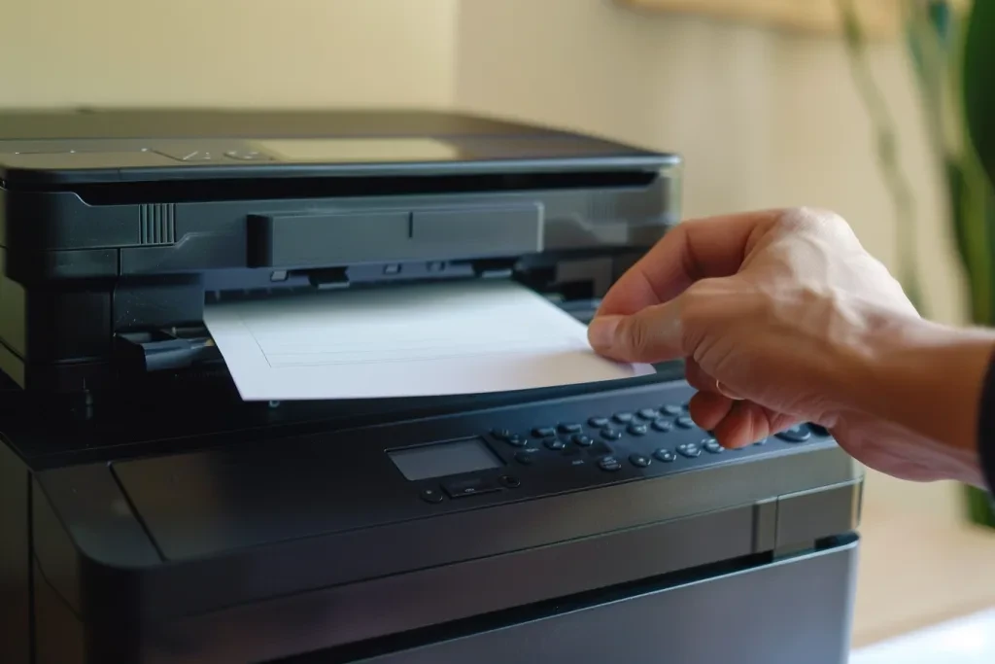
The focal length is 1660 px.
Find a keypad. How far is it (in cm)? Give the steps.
Pixel: (601, 451)
Edges: (419, 487), (825, 430)
Size in pixels = √((825 − 419)² + (487 − 430)²) = 410 px
Real size ≈ 19.3 cm
Distance from the camera = focal length × real size / size in pixels = 1660 × 19.3 / 410 = 78.1 cm
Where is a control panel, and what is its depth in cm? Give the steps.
Pixel: (440, 466)
Edges: (131, 501), (823, 431)
Size in pixels = √((823 − 131)² + (501 − 431)²) = 696 px
Real size ≈ 31.2 cm
Distance from the camera = focal length × real size / size in pixels = 1660 × 31.2 / 696 = 74.4 cm
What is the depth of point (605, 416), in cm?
80.8
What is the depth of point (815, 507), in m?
0.817
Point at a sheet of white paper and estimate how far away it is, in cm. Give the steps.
Pixel: (403, 344)
Edges: (216, 340), (650, 368)
Size in pixels = √((650 − 216)² + (368 − 340)²) = 435 px
Real size ≈ 21.1 cm
Distance from the camera = focal length × real size / size in pixels = 1660 × 21.1 / 435 = 80.5 cm
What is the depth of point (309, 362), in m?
0.766
